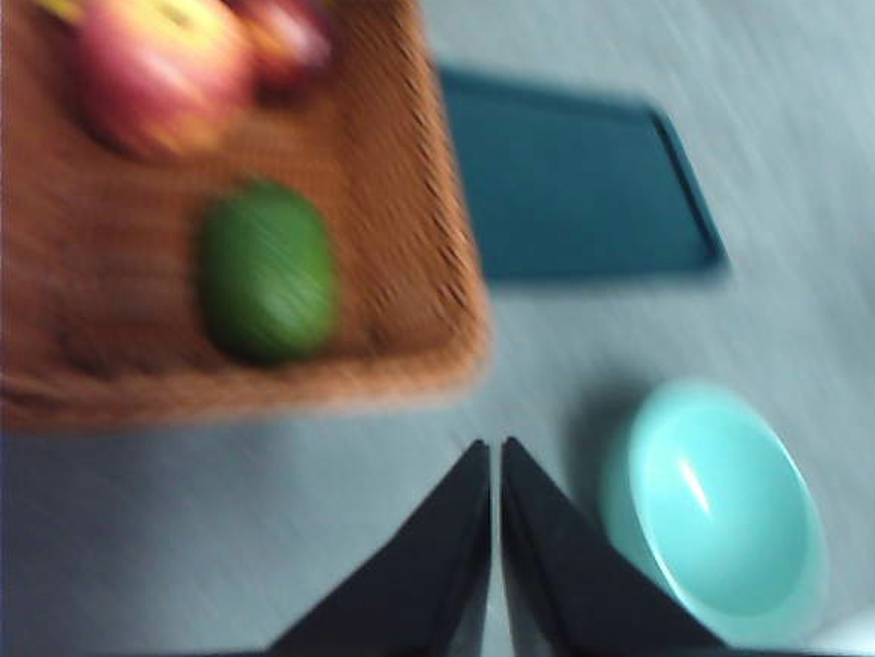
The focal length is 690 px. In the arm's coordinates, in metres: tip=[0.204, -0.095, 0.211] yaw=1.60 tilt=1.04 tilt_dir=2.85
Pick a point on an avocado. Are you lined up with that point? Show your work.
Avocado: pixel (269, 273)
Going straight down, the gripper lands at: (266, 626)
Error right in the image ≈ -0.034 m
Error up in the image ≈ 0.110 m
Image right, in the arm's axes = (cos(yaw), sin(yaw)) = (cos(1.60), sin(1.60)) = (-0.029, 1.000)
Image up, in the arm's axes = (-sin(yaw), cos(yaw)) = (-1.000, -0.029)
Move = error right × image right + error up × image up = -0.034 × (-0.029, 1.000) + 0.110 × (-1.000, -0.029) = (-0.109, -0.037) m
Goal = tip + move = (0.204, -0.095) + (-0.109, -0.037) = (0.095, -0.132) m
Distance to move = √((-0.109)² + (-0.037)²) = 0.115 m
Lined up (within 0.02 m)? 0.115 ≥ 0.02, so no
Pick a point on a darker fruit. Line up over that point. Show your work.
Darker fruit: pixel (288, 25)
Going straight down, the gripper lands at: (266, 626)
Error right in the image ≈ -0.050 m, after correcting for the viewing angle (in raw pixels, the point is right of the landing spot)
Error up in the image ≈ 0.238 m
Image right, in the arm's axes = (cos(yaw), sin(yaw)) = (cos(1.60), sin(1.60)) = (-0.029, 1.000)
Image up, in the arm's axes = (-sin(yaw), cos(yaw)) = (-1.000, -0.029)
Move = error right × image right + error up × image up = -0.050 × (-0.029, 1.000) + 0.238 × (-1.000, -0.029) = (-0.237, -0.057) m
Goal = tip + move = (0.204, -0.095) + (-0.237, -0.057) = (-0.033, -0.152) m
Distance to move = √((-0.237)² + (-0.057)²) = 0.244 m
Lined up before the move (within 0.02 m)? 0.244 ≥ 0.02, so no
